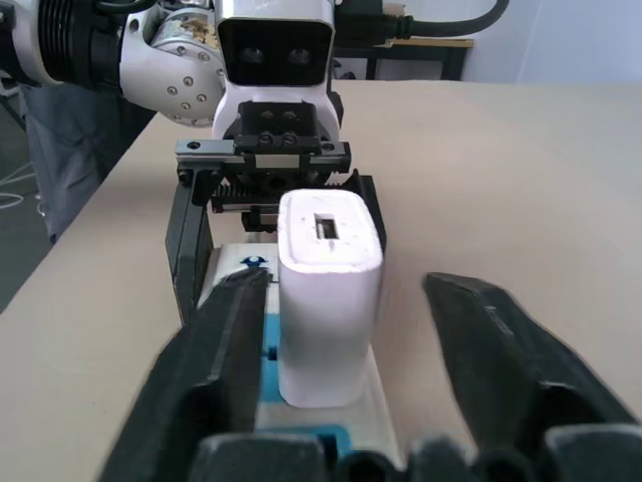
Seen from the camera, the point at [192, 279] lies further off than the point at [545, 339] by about 69 mm.
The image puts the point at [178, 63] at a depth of 209 mm.
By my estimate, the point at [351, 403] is 111 mm from the camera.
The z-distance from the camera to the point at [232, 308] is 83 mm.
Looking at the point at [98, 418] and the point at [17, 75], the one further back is the point at [17, 75].
